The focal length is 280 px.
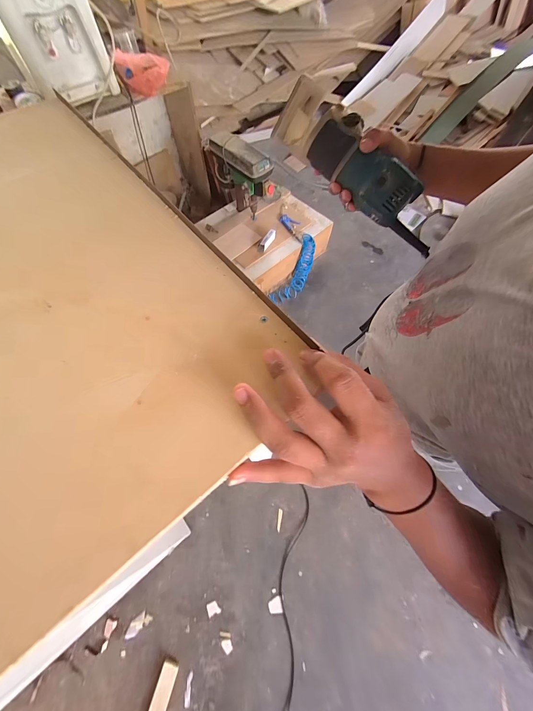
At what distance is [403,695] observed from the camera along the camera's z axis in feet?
3.452

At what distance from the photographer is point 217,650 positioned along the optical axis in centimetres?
106.2

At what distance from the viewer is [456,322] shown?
9.96 inches

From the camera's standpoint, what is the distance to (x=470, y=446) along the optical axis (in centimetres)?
24.0

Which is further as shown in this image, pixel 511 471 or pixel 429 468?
pixel 429 468

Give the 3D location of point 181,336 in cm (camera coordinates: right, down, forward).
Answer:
(-6.7, -1.7, 21.2)

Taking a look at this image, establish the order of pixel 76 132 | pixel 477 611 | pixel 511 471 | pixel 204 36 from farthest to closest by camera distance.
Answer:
1. pixel 204 36
2. pixel 76 132
3. pixel 477 611
4. pixel 511 471

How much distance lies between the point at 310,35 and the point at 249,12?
49.7cm

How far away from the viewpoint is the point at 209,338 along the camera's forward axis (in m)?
0.211

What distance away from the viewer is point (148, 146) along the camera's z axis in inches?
65.60

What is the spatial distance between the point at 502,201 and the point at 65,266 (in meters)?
0.394

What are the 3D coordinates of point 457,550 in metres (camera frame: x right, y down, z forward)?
(0.166, 0.166, 0.260)

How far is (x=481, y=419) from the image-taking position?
0.222m

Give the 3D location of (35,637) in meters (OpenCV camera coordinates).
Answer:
(-0.113, 0.136, 0.145)

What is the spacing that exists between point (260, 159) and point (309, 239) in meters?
0.491

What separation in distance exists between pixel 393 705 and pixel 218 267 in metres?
1.545

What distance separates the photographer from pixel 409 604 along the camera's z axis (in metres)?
1.133

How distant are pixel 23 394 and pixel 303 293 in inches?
63.31

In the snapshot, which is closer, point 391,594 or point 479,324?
point 479,324

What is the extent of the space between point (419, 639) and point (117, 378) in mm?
1505

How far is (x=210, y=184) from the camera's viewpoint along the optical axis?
1.775m

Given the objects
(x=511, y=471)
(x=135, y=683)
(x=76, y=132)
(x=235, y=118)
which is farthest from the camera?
(x=235, y=118)

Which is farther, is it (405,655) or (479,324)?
(405,655)
